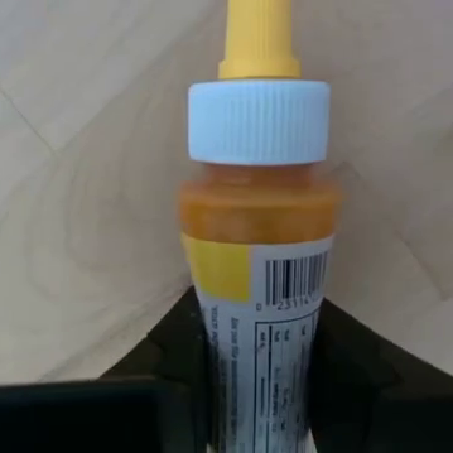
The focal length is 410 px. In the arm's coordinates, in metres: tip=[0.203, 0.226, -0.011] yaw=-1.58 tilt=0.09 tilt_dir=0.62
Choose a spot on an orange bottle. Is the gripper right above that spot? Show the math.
Orange bottle: pixel (258, 251)
Going straight down, the gripper lands at: (252, 301)
Error right in the image ≈ 0.000 m
Error up in the image ≈ 0.027 m
Image right, in the arm's axes = (cos(yaw), sin(yaw)) = (cos(-1.58), sin(-1.58)) = (-0.009, -1.000)
Image up, in the arm's axes = (-sin(yaw), cos(yaw)) = (1.000, -0.009)
Move = error right × image right + error up × image up = 0.000 × (-0.009, -1.000) + 0.027 × (1.000, -0.009) = (0.027, 0.000) m
Goal = tip + move = (0.203, 0.226) + (0.027, 0.000) = (0.230, 0.226) m
Distance to move = √(0.027² + 0.000²) = 0.027 m
Lined up (within 0.02 m)? 0.027 ≥ 0.02, so no
